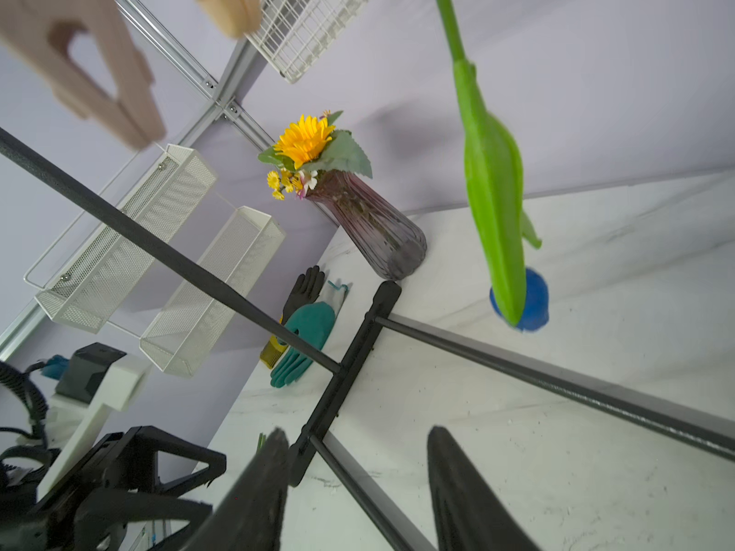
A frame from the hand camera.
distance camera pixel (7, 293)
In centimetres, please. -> 49.4
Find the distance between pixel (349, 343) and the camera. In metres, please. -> 0.532
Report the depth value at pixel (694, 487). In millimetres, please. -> 213
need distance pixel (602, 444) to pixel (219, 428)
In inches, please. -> 26.9
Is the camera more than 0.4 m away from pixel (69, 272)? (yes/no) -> yes
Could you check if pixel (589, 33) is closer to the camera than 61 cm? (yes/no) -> yes
